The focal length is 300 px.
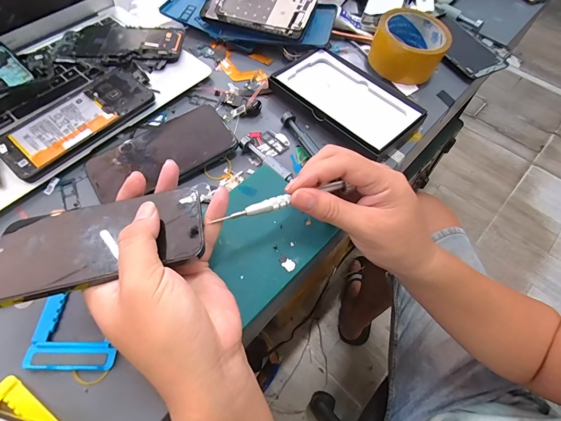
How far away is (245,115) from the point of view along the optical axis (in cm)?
38.1

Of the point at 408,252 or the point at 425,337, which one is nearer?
the point at 408,252

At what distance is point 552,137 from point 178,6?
1.567m

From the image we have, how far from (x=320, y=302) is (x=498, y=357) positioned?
26.37 inches

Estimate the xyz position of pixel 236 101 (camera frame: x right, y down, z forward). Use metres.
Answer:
(-0.057, -0.140, 0.390)

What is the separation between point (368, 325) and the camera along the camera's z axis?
84.0cm

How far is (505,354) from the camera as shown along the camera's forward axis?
12.77 inches

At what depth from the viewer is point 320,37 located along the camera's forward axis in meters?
0.411

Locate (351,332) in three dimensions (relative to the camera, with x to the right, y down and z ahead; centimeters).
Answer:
(20.5, 34.9, 87.7)

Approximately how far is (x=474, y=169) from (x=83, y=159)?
136.1 cm

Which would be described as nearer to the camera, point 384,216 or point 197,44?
point 384,216

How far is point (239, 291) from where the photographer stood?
10.41 inches

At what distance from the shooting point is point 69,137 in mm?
341

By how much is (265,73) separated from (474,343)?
422mm

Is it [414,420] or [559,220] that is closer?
[414,420]

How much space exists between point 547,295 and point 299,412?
0.873 m

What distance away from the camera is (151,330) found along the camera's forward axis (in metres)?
0.182

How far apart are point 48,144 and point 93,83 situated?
0.321 feet

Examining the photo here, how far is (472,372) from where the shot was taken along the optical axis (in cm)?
42.7

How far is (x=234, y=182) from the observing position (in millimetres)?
335

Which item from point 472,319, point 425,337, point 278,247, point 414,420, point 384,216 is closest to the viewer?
point 384,216

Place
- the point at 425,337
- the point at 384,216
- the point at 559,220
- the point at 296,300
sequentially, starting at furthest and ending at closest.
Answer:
the point at 559,220 → the point at 296,300 → the point at 425,337 → the point at 384,216

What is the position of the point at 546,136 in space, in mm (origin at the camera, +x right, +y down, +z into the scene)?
(1193, -333, 1331)
